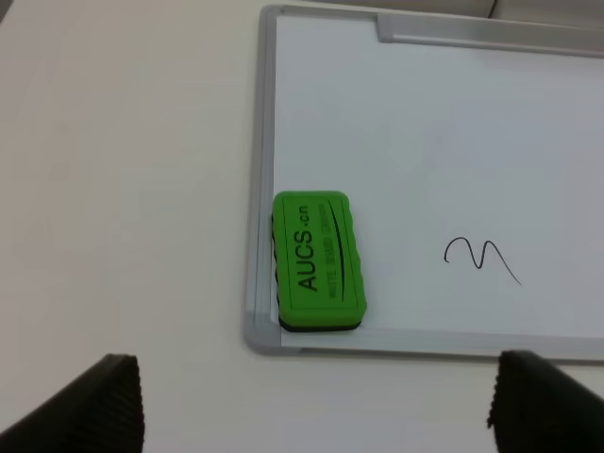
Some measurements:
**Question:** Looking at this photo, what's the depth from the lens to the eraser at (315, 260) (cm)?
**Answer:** 40.2

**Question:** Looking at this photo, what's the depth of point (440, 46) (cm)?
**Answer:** 59.5

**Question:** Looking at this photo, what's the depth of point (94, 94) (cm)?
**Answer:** 51.1

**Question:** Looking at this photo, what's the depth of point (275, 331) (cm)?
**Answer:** 39.0

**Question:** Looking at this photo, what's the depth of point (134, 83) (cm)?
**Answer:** 52.4

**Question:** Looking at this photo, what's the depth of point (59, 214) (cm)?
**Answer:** 43.4

